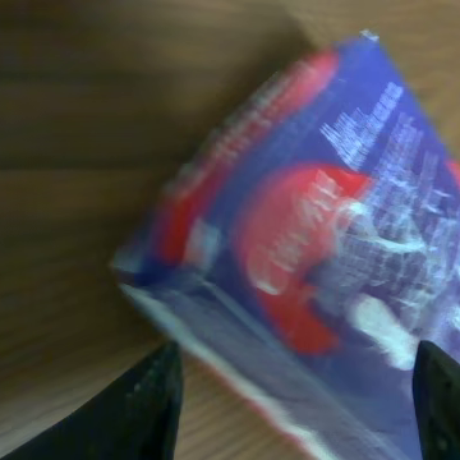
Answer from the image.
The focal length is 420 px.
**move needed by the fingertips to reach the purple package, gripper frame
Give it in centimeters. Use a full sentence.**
Relative to the gripper's fingertips, the purple package is positioned 0.3 cm right, 1.7 cm up and 2.5 cm forward.

